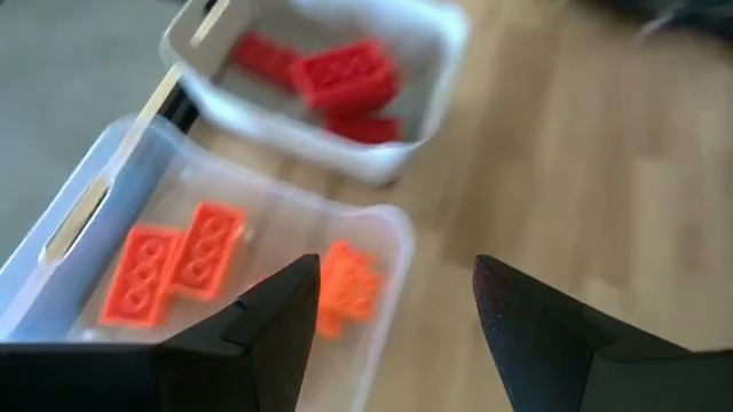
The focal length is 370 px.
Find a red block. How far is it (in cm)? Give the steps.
Position in the image: (135, 298)
Opposite edges: (129, 326), (152, 226)
Apparent size = sqrt((152 - 129)^2 + (326 - 226)^2) = 103 px
Actual size: about 6.5 cm
Distance = focal length * actual size / apparent size = 370 * 6.5 / 103 = 23.3 cm
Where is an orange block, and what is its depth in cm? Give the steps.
Position in the image: (218, 224)
Opposite edges: (190, 295), (224, 205)
Apparent size = sqrt((224 - 190)^2 + (295 - 205)^2) = 96 px
Actual size: about 6.4 cm
Distance = focal length * actual size / apparent size = 370 * 6.4 / 96 = 24.7 cm
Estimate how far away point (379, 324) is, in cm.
27.7
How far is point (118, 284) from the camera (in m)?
0.237
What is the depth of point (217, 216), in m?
0.260
